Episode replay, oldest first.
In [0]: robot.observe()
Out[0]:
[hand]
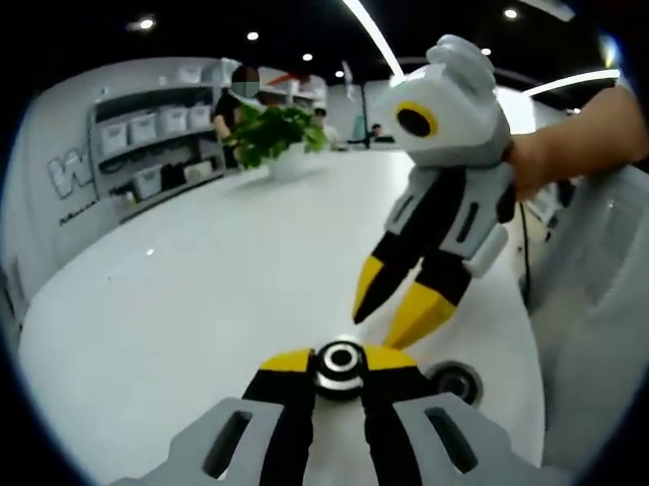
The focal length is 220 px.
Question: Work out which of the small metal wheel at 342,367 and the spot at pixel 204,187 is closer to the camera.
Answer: Pretty sure it's the small metal wheel at 342,367.

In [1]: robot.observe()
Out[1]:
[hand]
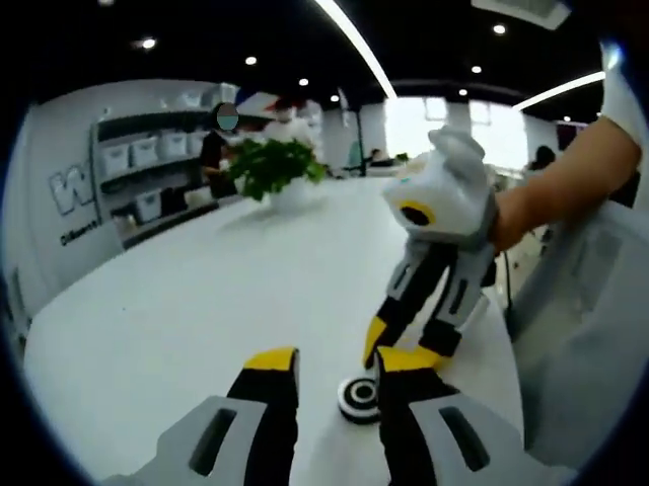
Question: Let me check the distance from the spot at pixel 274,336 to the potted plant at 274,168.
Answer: Best guess: 59.3 cm.

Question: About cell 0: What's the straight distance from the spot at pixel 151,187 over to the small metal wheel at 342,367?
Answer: That's roughly 236.5 cm.

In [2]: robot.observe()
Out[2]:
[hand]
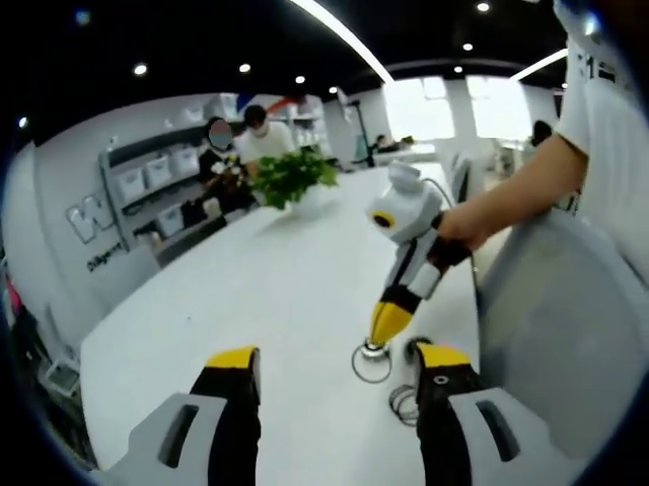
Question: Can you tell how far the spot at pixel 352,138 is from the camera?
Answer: Its depth is about 463.5 cm.

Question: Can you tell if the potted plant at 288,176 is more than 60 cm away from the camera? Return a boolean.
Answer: true

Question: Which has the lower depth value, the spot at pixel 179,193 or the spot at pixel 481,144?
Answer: the spot at pixel 179,193

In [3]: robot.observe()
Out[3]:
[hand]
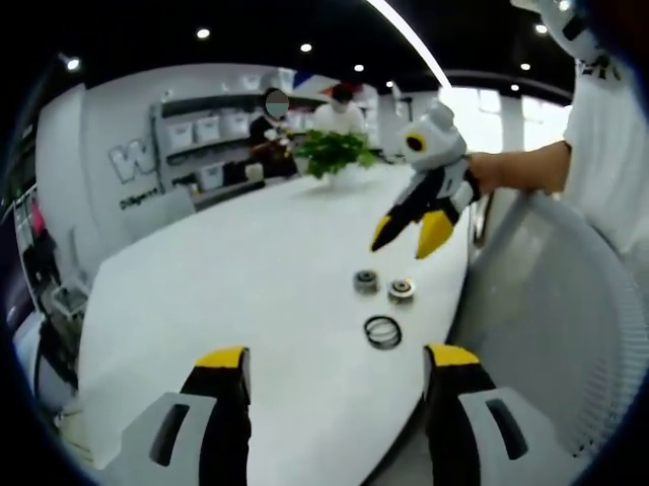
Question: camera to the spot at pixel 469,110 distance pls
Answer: Maybe 339.5 cm.

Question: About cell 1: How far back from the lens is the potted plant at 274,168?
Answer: Maybe 67.2 cm.

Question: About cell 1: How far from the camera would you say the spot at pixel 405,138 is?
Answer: The camera is 431.2 cm from the spot at pixel 405,138.

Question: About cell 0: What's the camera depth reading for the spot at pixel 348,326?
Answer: The depth is 16.3 cm.

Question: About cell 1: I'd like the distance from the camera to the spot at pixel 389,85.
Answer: The spot at pixel 389,85 sits about 330.8 cm away.

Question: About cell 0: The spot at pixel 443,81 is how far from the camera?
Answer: Somewhere near 7.3 cm.

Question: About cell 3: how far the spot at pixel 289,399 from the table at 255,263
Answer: Straight line: 31.5 cm.

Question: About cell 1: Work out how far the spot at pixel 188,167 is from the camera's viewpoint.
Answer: Estimated at 212.7 cm.

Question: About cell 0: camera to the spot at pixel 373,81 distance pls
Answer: I'd say 393.9 cm.

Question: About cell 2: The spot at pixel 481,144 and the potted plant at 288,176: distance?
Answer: They're about 495.0 cm apart.

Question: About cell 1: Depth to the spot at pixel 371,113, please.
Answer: The camera is 444.5 cm from the spot at pixel 371,113.

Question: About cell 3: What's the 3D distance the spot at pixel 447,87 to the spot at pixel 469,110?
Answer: About 76.0 cm apart.

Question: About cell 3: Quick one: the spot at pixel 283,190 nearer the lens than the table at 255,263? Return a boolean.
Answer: false

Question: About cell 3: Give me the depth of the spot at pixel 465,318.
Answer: 27.6 cm or so.

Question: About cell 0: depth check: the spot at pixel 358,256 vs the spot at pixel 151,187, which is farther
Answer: The spot at pixel 151,187 is the more distant one.

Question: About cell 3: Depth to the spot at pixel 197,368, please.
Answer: It's about 7.6 cm away.

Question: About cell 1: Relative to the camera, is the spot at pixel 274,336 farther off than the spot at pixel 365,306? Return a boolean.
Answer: false

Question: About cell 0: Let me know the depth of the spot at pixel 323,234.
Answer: I'd estimate 31.1 cm.

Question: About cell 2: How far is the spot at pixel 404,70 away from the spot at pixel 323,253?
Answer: Around 544.6 cm, point to point.

